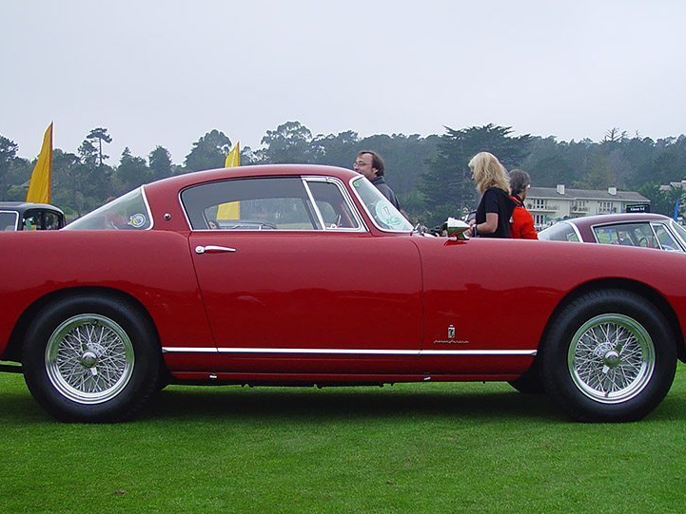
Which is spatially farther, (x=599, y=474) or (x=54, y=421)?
(x=54, y=421)

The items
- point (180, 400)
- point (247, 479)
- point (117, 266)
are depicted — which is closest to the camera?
point (247, 479)

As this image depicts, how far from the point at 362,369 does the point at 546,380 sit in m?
1.08

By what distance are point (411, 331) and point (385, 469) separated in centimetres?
125

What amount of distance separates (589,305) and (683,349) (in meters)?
0.70

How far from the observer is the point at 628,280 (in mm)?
5543

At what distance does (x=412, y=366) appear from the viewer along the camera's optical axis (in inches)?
211

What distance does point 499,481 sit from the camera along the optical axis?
4.01m

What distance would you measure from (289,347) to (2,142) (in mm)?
71752

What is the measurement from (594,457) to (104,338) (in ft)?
9.17

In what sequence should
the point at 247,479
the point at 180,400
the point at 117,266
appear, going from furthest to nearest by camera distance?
the point at 180,400 > the point at 117,266 > the point at 247,479

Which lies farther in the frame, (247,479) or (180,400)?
(180,400)

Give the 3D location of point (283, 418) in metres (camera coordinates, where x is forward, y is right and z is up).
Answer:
(5.52, -0.36, -0.97)

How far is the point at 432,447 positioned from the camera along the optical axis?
15.3 feet

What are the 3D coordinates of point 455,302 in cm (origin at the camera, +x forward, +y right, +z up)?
(534, 65, -26)

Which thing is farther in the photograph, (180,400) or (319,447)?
(180,400)

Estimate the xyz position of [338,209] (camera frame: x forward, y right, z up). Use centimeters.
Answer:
(559, -3, 29)

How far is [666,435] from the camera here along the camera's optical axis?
16.3 feet

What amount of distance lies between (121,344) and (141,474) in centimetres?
136

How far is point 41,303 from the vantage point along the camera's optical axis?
5.36 metres

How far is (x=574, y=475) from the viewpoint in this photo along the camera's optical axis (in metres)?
4.13

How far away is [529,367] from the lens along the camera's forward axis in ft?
18.0

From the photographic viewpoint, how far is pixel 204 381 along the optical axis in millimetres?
5443
